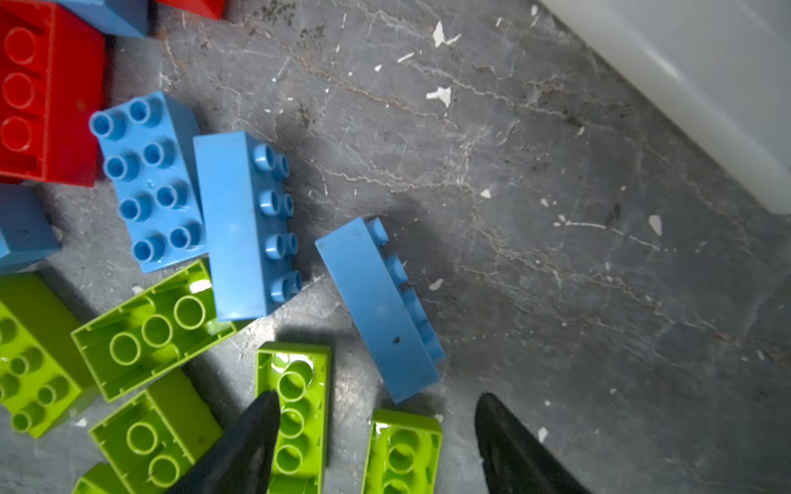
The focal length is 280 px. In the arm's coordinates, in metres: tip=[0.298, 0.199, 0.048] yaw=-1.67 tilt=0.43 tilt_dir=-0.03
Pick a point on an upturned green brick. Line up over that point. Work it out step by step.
Upturned green brick: at (402, 449)
Going straight down, the gripper lands at: (376, 386)
Gap right in the picture: about 0.012 m
Gap up in the picture: about -0.039 m
Picture right, in the arm's axes = (cos(yaw), sin(yaw)) = (cos(-1.67), sin(-1.67)) = (-0.099, -0.995)
Picture up, in the arm's axes = (-sin(yaw), cos(yaw)) = (0.995, -0.099)
Move = gap right * picture right + gap up * picture up = 0.012 * (-0.099, -0.995) + (-0.039) * (0.995, -0.099) = (-0.040, -0.008) m
Target = tip + move = (0.298, 0.199) + (-0.040, -0.008) = (0.258, 0.191) m
Length of the move = sqrt((-0.040)^2 + (-0.008)^2) = 0.041 m
Lined up to begin with (within 0.02 m)? 0.041 >= 0.02, so no
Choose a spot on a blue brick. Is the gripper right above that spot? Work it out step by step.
Blue brick: at (375, 307)
Going straight down, the gripper lands at: (376, 386)
Gap right in the picture: about 0.000 m
Gap up in the picture: about 0.028 m
Picture right, in the arm's axes = (cos(yaw), sin(yaw)) = (cos(-1.67), sin(-1.67)) = (-0.099, -0.995)
Picture up, in the arm's axes = (-sin(yaw), cos(yaw)) = (0.995, -0.099)
Move = gap right * picture right + gap up * picture up = 0.000 * (-0.099, -0.995) + 0.028 * (0.995, -0.099) = (0.028, -0.003) m
Target = tip + move = (0.298, 0.199) + (0.028, -0.003) = (0.326, 0.196) m
Length of the move = sqrt(0.028^2 + (-0.003)^2) = 0.028 m
Lined up (within 0.02 m)? 0.028 >= 0.02, so no
